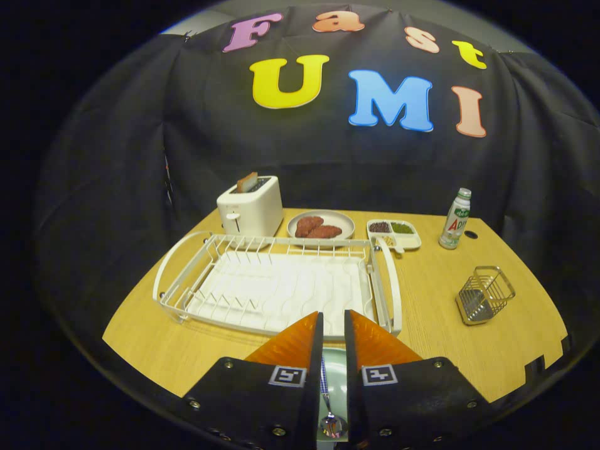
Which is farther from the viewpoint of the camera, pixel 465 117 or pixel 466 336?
pixel 465 117

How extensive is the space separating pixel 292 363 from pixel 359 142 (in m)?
0.80

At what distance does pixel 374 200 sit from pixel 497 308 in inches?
25.91

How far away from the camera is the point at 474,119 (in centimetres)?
54.6

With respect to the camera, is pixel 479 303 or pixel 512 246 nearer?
pixel 479 303

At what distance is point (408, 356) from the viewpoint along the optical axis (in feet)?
0.23

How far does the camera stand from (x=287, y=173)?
2.590 feet

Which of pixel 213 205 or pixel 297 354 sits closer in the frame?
pixel 297 354

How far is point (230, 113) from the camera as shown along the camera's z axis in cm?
68.9

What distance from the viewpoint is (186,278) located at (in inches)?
17.08

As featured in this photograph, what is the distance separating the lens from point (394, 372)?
55 millimetres

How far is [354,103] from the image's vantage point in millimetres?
640

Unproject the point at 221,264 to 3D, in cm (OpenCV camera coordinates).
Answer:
(-19.7, 10.8, 47.7)

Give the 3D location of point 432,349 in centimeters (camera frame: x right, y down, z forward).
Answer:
(19.8, 22.9, 21.5)

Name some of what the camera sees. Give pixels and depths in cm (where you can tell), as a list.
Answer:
- spoon (327, 400)
- pale plate (335, 376): 20.5 cm
- wire basket (484, 295)
- wooden table (482, 351): 16.6 cm
- bottle (456, 219): 41.8 cm
- white dish rack (275, 285): 41.0 cm

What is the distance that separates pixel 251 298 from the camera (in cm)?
38.1

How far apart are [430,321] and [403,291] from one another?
0.10m

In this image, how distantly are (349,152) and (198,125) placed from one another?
66.8 centimetres
